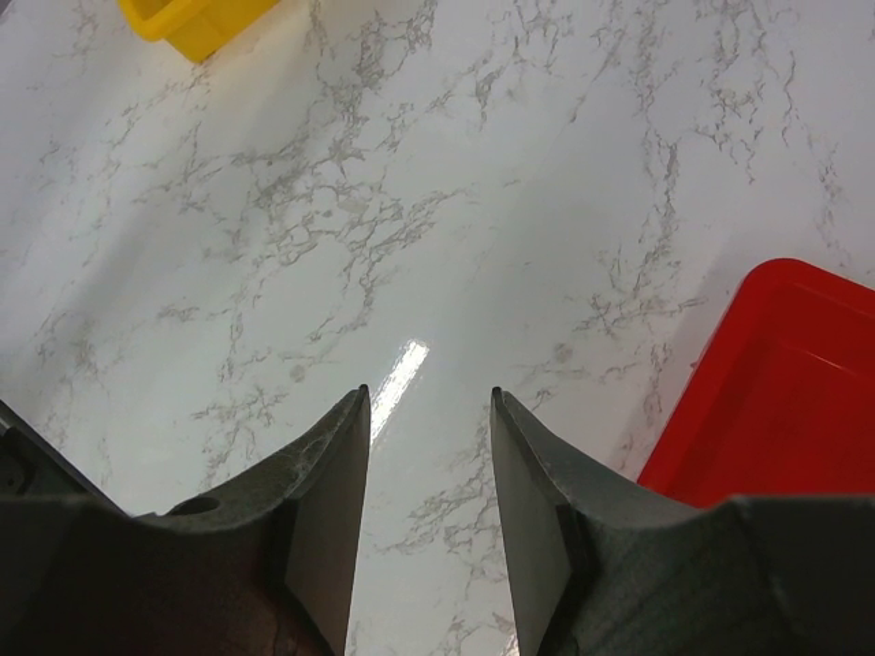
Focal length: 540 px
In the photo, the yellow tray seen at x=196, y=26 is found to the left of the gripper.
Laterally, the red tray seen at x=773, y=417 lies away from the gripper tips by 0.206m right.
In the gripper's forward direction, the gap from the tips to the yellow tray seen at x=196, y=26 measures 0.396m.
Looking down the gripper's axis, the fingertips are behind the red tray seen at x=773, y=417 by 0.084m.
